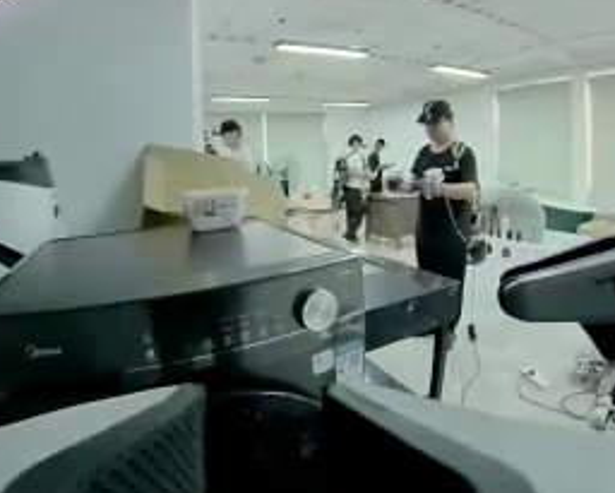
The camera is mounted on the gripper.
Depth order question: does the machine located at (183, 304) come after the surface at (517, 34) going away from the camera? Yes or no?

no

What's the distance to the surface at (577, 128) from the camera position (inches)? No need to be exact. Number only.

197

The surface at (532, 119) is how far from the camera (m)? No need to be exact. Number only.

5.53

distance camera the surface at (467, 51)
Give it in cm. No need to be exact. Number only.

478

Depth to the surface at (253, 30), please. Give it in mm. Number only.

3818

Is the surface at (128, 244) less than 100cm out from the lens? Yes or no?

yes

